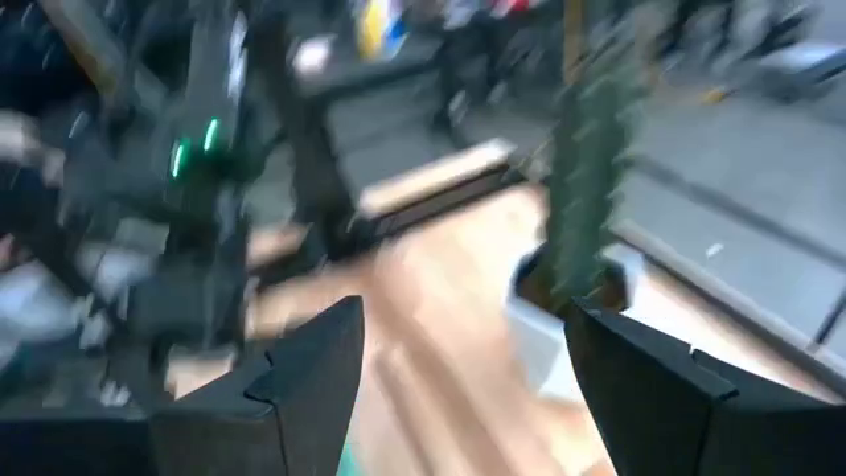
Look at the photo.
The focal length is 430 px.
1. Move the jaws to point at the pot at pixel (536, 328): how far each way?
Right: 9.7 centimetres, down: 18.4 centimetres
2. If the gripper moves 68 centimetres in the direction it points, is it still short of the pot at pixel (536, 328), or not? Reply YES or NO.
NO
